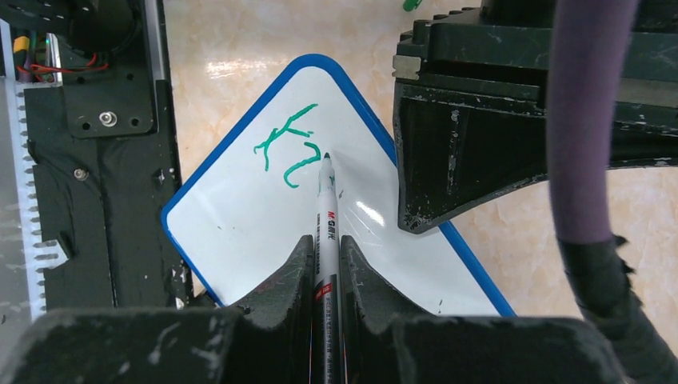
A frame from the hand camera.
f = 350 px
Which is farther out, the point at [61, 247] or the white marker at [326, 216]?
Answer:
point at [61, 247]
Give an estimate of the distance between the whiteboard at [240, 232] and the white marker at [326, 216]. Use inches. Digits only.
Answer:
5.3
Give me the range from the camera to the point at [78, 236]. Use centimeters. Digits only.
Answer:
29.7
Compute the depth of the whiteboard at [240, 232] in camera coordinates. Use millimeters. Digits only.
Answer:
255
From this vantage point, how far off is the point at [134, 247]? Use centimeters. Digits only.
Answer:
30.7
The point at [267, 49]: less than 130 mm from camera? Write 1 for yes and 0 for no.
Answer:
0
